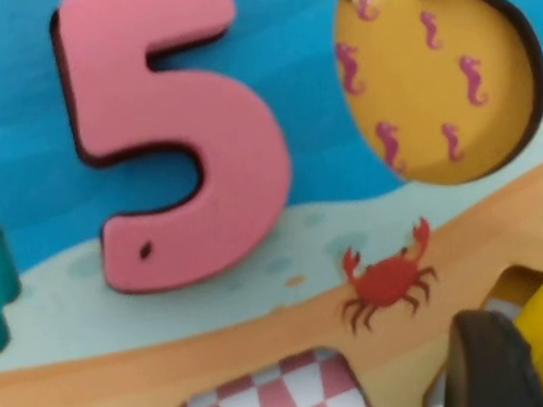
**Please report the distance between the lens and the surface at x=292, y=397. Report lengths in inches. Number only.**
4.7

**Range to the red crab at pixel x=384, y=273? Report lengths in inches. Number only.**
4.7

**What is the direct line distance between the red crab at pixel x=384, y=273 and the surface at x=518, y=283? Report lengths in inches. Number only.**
0.8

